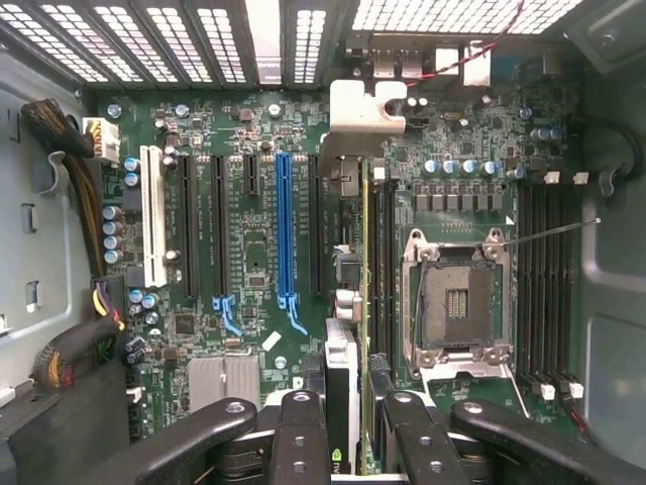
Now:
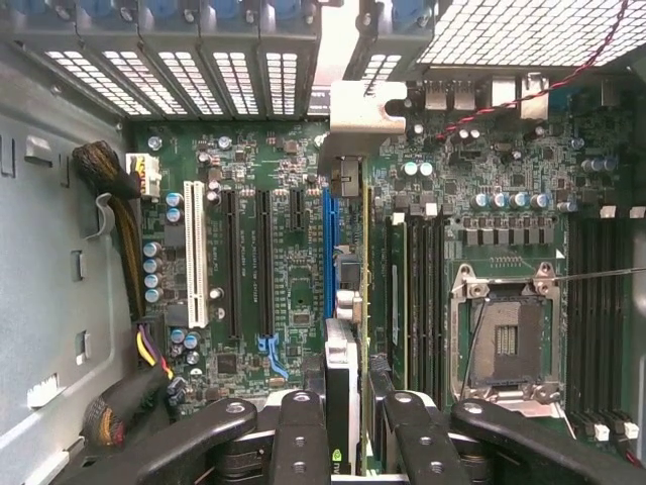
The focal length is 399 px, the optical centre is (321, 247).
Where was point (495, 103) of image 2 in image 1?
[438, 70]
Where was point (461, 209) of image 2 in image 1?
[412, 176]
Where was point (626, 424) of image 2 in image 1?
[571, 384]
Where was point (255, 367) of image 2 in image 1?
[212, 327]
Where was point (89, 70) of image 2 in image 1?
[33, 27]
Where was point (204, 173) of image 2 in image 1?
[162, 140]
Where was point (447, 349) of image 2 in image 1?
[399, 312]
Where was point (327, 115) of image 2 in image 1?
[281, 84]
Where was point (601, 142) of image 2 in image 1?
[549, 113]
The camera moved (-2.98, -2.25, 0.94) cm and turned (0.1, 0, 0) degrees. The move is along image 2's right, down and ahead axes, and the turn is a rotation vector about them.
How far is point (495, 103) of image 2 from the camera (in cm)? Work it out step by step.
In image 1: (438, 70)
Lens distortion: small
Without the rotation = (438, 70) rotated by (-0.1, 0, 0) degrees = (438, 71)
Disparity in x = 438 − 495 = -57 px
Pixels from centre = 438 − 321 = 117 px
Depth = (focal length × move right − pixels from centre × move ahead) / disparity = (399 × (-2.98) − 117 × 0.94) / (-57) = (-1189.02 − 109.98) / (-57) = -1299 / (-57) = 22.8 cm
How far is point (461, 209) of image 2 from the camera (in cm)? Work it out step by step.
In image 1: (412, 176)
Lens distortion: small
Without the rotation = (412, 176) rotated by (-0.1, 0, 0) degrees = (412, 177)
Disparity in x = 412 − 461 = -49 px
Pixels from centre = 412 − 321 = 91 px
Depth = (focal length × move right − pixels from centre × move ahead) / disparity = (399 × (-2.98) − 91 × 0.94) / (-49) = (-1189.02 − 85.54) / (-49) = -1274.56 / (-49) = 26.0 cm
